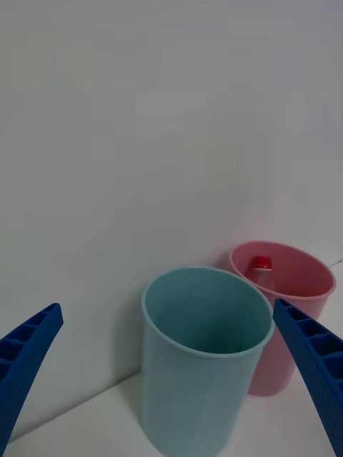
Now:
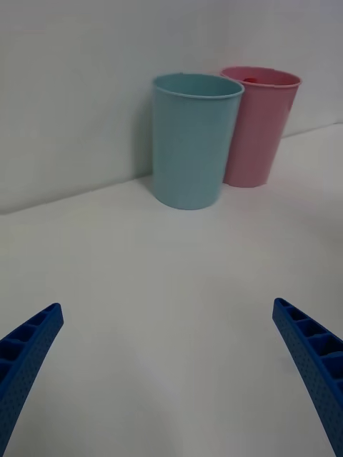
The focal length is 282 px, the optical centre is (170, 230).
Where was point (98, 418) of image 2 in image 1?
out of view
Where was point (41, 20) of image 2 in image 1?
out of view
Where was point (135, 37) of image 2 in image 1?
[121, 237]
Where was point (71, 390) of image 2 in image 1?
out of view
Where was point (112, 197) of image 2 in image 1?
[81, 432]
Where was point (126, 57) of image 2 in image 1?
[109, 259]
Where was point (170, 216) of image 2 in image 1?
out of view
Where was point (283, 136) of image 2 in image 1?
hidden
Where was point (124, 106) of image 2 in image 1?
[104, 310]
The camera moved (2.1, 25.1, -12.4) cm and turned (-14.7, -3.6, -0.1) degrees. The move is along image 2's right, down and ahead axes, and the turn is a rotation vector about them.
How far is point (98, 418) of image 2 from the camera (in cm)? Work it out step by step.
Match in image 1: out of view, so can't triangulate
Depth ≈ 26.8 cm
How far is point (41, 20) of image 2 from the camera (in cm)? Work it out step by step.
Match in image 1: out of view, so can't triangulate
Depth ≈ 40.5 cm
